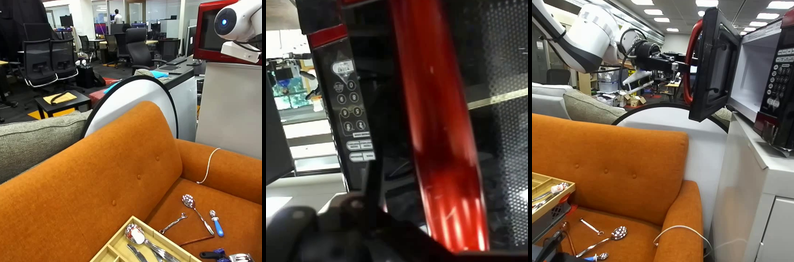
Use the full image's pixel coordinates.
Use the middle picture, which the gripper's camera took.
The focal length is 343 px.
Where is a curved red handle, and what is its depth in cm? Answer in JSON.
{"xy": [436, 96], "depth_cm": 14.2}
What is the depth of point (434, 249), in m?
0.089
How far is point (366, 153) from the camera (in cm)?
38.2
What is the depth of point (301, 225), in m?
0.104
